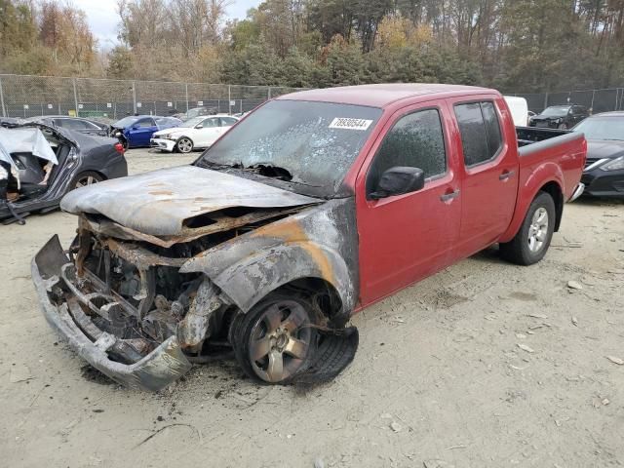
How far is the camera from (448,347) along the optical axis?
3.84 metres

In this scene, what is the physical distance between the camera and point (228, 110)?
30.0 m

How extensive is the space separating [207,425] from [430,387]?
1.44 m

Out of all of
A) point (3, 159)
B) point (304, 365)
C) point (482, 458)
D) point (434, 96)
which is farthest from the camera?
point (3, 159)

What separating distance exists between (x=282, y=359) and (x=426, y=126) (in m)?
2.02

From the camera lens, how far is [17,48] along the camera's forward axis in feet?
140

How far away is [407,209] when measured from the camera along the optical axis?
11.9 ft

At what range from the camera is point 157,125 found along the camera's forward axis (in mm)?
20188

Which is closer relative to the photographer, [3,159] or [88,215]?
[88,215]

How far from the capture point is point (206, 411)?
305cm

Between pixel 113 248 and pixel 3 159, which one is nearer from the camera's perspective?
pixel 113 248

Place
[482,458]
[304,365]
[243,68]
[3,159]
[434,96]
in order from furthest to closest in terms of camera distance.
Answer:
[243,68]
[3,159]
[434,96]
[304,365]
[482,458]

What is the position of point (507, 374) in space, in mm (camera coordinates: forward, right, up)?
(3479, 1337, -964)

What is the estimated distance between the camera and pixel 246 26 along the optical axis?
62.4 m

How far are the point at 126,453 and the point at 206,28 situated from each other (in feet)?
207

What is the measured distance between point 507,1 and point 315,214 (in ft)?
182

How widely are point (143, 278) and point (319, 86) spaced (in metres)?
42.9

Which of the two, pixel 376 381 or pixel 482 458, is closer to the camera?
pixel 482 458

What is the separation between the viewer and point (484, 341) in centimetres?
393

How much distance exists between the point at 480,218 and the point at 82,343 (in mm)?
3216

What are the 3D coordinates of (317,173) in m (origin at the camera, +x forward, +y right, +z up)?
(3.46, 0.04, 0.41)

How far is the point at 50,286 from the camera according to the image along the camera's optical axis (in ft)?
11.5

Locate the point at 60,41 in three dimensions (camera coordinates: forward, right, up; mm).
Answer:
(50656, -25009, 19182)
